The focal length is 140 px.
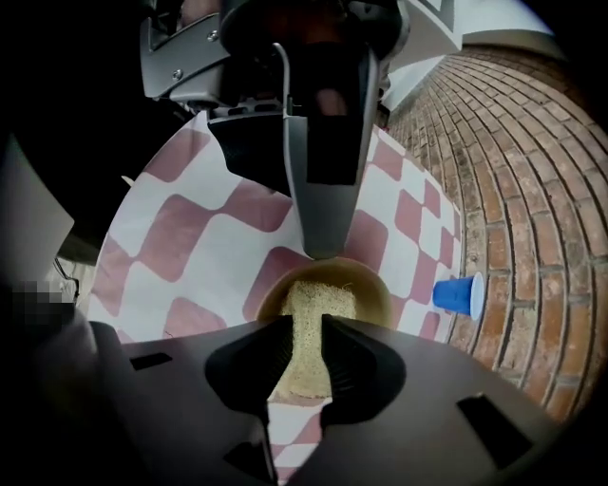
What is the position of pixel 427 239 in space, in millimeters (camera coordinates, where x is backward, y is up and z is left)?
(-219, 10, -225)

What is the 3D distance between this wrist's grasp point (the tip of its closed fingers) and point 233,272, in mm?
78

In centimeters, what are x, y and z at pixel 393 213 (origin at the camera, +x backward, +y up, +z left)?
(-20.3, 5.0, -13.7)

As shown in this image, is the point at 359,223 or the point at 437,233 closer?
the point at 359,223

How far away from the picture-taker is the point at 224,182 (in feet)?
0.477

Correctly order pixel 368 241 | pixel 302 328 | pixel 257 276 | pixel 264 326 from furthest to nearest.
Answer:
1. pixel 368 241
2. pixel 257 276
3. pixel 302 328
4. pixel 264 326

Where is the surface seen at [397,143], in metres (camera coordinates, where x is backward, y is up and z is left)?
(-0.246, 0.225, -0.201)

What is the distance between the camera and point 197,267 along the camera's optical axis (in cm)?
12.6

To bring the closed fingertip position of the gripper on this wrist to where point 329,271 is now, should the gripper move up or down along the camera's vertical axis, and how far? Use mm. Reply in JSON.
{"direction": "up", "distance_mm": 28}

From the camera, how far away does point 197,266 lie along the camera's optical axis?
0.126m

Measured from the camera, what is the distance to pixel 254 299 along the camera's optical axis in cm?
13.6

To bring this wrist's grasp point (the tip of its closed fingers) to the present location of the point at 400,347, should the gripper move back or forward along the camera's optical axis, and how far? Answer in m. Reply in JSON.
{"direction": "back", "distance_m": 0.057}

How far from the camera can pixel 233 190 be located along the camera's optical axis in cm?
14.7

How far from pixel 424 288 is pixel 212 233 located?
1.049 feet

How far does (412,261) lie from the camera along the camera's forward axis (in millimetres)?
199

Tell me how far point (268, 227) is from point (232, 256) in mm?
49

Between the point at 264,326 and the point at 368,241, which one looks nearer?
the point at 264,326

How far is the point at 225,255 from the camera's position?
136 mm

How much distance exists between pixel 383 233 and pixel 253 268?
0.581 ft

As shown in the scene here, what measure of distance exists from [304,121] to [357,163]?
0.025 metres

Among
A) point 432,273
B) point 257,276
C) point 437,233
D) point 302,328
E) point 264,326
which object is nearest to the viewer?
point 264,326

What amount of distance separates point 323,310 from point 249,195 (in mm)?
144

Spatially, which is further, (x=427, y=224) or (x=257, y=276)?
(x=427, y=224)

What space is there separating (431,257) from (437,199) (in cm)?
15.0

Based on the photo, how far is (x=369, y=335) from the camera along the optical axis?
0.068 meters

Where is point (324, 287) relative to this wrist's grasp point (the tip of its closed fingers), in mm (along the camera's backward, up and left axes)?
(-20, 15, -23)

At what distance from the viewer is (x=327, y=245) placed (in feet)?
0.262
